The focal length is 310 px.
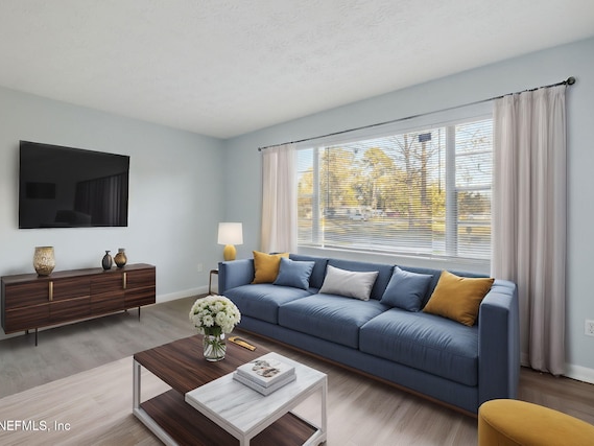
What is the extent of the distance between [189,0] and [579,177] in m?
3.11

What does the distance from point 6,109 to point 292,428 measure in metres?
4.08

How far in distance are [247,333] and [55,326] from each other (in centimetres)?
224

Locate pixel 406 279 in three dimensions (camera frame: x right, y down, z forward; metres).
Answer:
(0.99, 0.51, 2.88)

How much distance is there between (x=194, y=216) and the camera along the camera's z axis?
5022mm

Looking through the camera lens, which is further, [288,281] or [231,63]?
[288,281]

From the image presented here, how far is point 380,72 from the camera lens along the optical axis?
2984 mm

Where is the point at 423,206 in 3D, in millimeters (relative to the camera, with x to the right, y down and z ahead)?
(1312, -174, 3304)

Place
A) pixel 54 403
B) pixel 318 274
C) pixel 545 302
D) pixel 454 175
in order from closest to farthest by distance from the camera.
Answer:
pixel 54 403 < pixel 545 302 < pixel 454 175 < pixel 318 274

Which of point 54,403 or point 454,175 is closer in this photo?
point 54,403

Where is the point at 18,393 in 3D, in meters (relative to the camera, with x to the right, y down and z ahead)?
(-1.98, 1.21, 2.18)

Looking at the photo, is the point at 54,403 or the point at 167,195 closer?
the point at 54,403

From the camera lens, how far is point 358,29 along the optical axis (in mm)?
2301

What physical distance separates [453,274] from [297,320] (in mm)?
1427

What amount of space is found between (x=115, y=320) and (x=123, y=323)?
20cm

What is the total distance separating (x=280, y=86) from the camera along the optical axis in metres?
3.27

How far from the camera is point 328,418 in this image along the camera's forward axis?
200 cm

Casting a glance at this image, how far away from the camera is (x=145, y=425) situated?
1.87m

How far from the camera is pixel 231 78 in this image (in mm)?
3076

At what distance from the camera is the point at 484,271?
2944mm

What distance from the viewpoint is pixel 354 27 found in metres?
2.28

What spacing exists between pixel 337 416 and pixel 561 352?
1876 mm

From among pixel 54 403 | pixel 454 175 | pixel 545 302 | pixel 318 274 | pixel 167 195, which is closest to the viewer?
pixel 54 403
